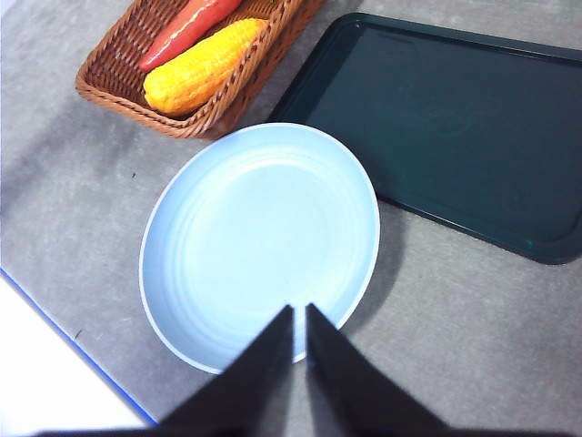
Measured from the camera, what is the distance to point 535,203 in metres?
0.270

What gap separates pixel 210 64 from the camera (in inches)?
14.35

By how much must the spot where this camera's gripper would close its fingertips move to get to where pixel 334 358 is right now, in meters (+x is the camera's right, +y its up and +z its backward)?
(0.007, 0.000, 0.037)

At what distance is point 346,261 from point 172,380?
0.523 feet

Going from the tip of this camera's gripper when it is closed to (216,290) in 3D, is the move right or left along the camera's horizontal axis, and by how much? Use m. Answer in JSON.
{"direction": "left", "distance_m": 0.066}

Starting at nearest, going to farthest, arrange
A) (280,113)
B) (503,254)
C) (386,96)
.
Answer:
(503,254)
(386,96)
(280,113)

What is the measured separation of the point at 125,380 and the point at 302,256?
0.171 metres

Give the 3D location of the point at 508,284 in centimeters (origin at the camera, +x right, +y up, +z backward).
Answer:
(13.2, -4.2, -25.8)

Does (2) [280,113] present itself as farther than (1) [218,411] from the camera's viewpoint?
Yes

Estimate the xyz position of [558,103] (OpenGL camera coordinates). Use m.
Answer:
(0.184, 0.081, -0.291)

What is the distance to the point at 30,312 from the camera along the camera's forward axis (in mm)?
383

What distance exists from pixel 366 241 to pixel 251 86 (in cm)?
17.9

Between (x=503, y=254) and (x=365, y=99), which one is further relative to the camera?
(x=365, y=99)

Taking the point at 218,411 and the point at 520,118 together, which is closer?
the point at 218,411

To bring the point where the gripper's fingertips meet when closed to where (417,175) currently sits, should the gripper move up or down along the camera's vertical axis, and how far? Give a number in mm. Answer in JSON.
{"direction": "up", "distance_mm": 61}

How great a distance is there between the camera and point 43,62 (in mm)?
564

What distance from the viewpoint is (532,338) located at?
243 mm

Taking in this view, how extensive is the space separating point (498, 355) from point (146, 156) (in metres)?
0.355

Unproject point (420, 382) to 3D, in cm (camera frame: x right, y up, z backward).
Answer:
(7.5, -10.2, -25.3)

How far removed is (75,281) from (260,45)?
0.271 meters

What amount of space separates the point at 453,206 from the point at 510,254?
48 mm

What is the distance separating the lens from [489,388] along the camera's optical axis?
240mm

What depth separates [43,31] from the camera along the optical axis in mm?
602

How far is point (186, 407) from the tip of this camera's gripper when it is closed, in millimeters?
56

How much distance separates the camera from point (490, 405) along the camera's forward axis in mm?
237

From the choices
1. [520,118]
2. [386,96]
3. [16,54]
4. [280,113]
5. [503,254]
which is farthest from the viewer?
[16,54]

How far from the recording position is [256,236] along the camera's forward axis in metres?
0.336
